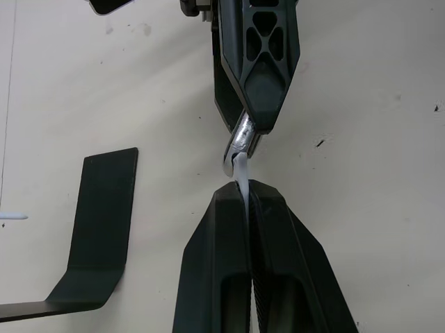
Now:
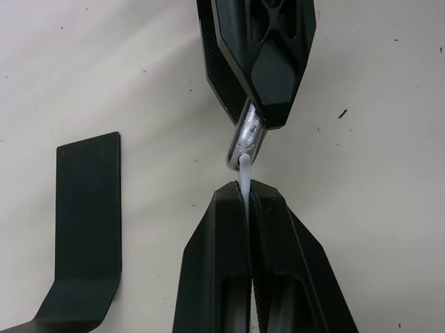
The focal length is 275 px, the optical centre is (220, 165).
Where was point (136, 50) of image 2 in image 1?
[160, 87]
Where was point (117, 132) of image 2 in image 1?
[136, 148]
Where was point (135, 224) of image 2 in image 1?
[142, 224]
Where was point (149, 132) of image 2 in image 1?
[163, 151]
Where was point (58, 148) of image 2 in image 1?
[85, 158]
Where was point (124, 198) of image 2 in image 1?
[135, 202]
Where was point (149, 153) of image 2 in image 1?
[161, 168]
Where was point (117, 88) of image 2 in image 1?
[141, 115]
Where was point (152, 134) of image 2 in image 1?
[165, 153]
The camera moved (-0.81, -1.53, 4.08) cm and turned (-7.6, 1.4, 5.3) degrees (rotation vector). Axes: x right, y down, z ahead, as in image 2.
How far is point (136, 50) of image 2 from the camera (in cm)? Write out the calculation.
Match in image 1: (160, 87)
Lens distortion: small
With the camera's turn undone = (160, 87) rotated by (7.6, -1.4, -5.3) degrees = (141, 52)
Disparity in x = 141 - 136 = 5 px, too small to triangulate
Depth ≈ 21.5 cm
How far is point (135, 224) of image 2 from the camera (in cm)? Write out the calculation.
Match in image 1: (142, 224)
Lens distortion: small
With the camera's turn undone = (142, 224) rotated by (7.6, -1.4, -5.3) degrees = (140, 194)
Disparity in y = 194 - 224 = -30 px
Pixels from centre = 194 - 165 = 29 px
Depth = (focal length × move down - pixels from centre × move ahead) / disparity = (275 × (-1.53) - 29 × 4.08) / (-30) = (-420.75 - 118.32) / (-30) = -539.07 / (-30) = 18.0 cm
